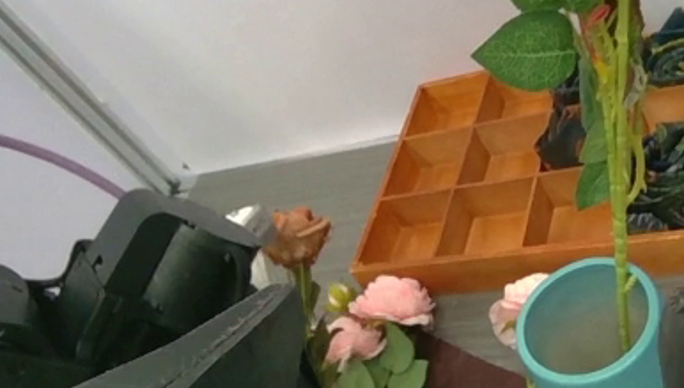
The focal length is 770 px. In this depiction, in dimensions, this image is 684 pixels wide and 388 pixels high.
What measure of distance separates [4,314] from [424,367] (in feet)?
1.169

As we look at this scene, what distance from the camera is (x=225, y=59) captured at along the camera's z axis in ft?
3.069

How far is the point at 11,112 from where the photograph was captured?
39.19 inches

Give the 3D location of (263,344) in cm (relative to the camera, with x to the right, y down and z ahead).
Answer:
(-1.2, 2.5, 12.9)

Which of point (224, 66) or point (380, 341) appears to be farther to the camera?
point (224, 66)

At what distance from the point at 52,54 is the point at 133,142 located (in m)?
0.149

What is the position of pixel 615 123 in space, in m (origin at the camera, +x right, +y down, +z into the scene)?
(0.111, -0.029, 0.298)

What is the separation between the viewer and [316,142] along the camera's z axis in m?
0.986

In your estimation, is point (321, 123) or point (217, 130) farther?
point (217, 130)

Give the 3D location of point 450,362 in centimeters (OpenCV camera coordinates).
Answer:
(9.3, 14.2, 63.7)

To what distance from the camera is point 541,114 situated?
2.374ft

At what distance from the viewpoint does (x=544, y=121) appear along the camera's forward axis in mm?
724

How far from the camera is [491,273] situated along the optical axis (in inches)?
25.77

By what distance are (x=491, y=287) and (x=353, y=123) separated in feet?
1.128

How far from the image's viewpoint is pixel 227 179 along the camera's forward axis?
41.30 inches

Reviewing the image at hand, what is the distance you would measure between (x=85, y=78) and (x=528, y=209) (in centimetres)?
64.3

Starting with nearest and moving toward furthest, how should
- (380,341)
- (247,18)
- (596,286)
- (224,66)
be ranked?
(596,286)
(380,341)
(247,18)
(224,66)

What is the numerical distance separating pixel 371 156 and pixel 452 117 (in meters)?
0.120

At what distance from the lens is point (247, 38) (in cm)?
89.9

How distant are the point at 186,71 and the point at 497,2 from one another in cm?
40.5

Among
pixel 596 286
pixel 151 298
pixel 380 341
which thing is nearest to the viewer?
pixel 596 286

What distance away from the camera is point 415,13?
0.791 metres

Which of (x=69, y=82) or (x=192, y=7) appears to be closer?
(x=192, y=7)
